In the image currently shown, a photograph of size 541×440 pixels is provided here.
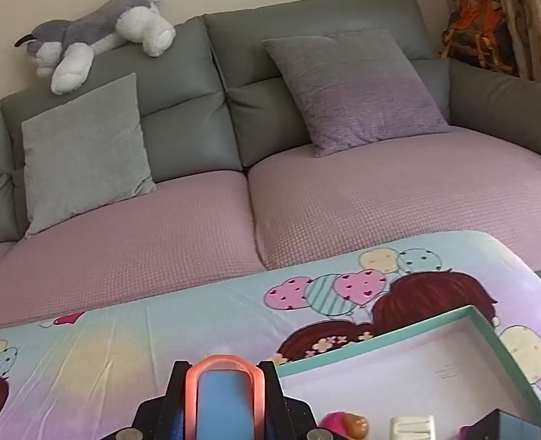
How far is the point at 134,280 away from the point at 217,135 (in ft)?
1.938

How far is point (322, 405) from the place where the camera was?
0.847ft

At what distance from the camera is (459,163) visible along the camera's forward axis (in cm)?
66.4

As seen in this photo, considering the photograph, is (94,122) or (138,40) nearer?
(94,122)

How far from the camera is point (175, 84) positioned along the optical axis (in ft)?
3.253

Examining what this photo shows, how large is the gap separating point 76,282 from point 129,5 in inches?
36.11

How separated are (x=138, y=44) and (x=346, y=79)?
654mm

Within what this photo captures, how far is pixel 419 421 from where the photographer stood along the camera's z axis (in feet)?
0.609

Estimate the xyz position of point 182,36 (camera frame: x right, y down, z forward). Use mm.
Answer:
(-256, -607, 989)

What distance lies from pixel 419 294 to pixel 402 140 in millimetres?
584

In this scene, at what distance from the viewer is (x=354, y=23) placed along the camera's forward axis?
3.226 feet

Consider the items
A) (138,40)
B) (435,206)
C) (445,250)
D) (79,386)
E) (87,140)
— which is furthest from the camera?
(138,40)

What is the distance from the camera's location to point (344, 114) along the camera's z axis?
0.831 m

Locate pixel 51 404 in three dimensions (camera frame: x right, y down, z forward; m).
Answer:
(-0.246, 0.203, 0.294)

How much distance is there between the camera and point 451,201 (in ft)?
1.796

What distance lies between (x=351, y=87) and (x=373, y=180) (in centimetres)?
33.4

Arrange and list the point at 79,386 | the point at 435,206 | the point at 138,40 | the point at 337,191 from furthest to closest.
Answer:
the point at 138,40, the point at 337,191, the point at 435,206, the point at 79,386

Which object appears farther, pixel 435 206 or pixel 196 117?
pixel 196 117

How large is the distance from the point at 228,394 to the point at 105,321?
1.315 ft

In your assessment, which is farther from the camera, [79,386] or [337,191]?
[337,191]

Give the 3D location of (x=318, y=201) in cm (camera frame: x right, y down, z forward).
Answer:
(8.5, -3.4, 61.4)

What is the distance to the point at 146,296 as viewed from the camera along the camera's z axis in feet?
1.627

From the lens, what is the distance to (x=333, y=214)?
0.570m
